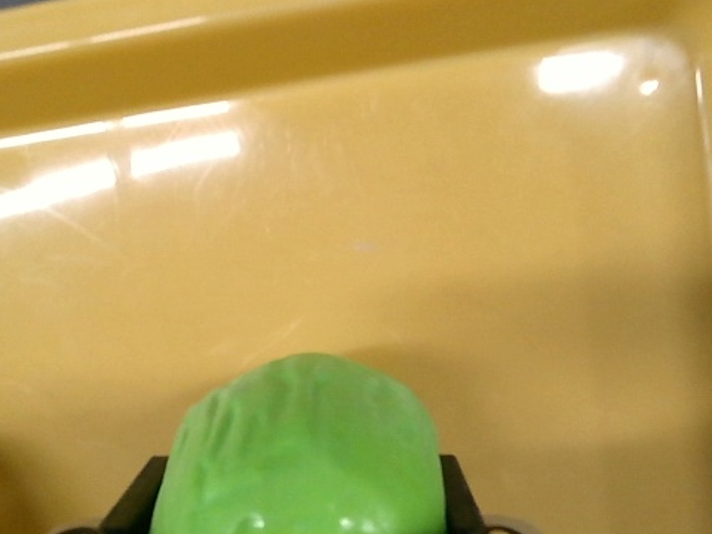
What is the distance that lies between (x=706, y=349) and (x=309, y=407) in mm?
137

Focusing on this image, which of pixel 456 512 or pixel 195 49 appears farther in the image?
pixel 195 49

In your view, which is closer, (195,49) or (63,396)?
(195,49)

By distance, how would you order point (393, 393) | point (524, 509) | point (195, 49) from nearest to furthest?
point (393, 393)
point (195, 49)
point (524, 509)

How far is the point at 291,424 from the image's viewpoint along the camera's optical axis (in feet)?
0.34

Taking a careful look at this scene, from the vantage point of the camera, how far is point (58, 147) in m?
0.18

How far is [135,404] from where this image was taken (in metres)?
0.18

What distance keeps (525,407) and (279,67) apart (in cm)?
12.8

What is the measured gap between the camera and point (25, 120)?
6.94 inches

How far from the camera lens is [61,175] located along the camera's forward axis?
0.589 ft

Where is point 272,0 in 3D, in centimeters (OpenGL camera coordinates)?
(-2.3, 7.1, -15.5)

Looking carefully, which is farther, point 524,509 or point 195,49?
point 524,509

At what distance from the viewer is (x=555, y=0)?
0.16 m

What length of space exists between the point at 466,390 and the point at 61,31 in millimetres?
156

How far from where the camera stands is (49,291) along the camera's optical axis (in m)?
0.18

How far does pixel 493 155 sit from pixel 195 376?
11.6 centimetres

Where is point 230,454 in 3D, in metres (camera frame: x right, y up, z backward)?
(-0.023, -0.034, -0.101)

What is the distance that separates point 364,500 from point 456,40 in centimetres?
13.4

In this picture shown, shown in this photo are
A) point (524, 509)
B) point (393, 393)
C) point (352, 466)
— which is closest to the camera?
point (352, 466)

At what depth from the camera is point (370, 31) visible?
0.17m

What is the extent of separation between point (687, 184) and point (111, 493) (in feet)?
0.68

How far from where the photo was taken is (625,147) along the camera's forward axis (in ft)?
0.58

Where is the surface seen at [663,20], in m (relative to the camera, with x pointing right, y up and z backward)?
(0.089, 0.071, -0.171)
